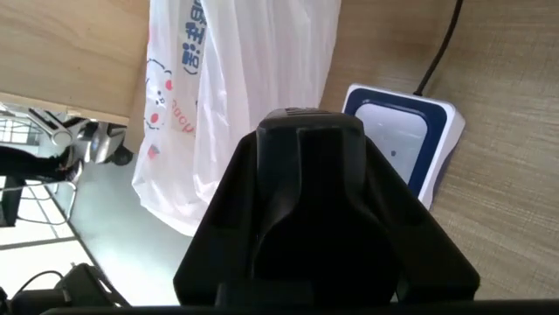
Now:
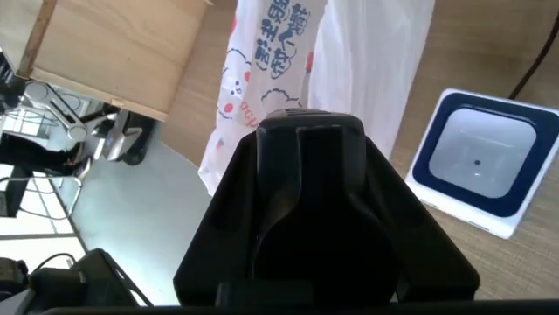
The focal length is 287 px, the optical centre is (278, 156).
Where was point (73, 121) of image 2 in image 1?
[56, 127]
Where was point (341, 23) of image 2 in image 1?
[219, 34]
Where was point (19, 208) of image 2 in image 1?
[17, 217]
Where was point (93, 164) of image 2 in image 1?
[85, 167]
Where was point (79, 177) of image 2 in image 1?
[72, 181]
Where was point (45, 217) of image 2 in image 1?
[45, 223]
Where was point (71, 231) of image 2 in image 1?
[71, 235]
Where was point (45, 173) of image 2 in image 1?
[39, 180]
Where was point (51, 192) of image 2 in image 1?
[47, 198]
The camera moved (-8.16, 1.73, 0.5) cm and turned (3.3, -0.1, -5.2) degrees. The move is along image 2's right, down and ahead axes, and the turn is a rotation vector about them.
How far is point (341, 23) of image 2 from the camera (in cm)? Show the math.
In image 1: (219, 34)
Lens distortion: small
Corrected for the turn = (219, 34) rotated by (-3.3, 0.1, 5.2) degrees = (231, 48)
Disparity in x = 231 − 341 = -110 px
Pixels from centre = 231 − 278 = -47 px
Depth = (focal length × move right − pixels from centre × move ahead) ÷ disparity = (287 × (-8.16) − (-47) × 0.5) ÷ (-110) = (-2341.92 − (-23.5)) ÷ (-110) = -2318.42 ÷ (-110) = 21.1 cm
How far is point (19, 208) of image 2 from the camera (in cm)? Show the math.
In image 1: (17, 217)
Lens distortion: small
Corrected for the turn = (17, 217) rotated by (-3.3, 0.1, 5.2) degrees = (10, 210)
Disparity in x = 10 − 19 = -9 px, too small to triangulate
Estimated depth ≈ 235.2 cm
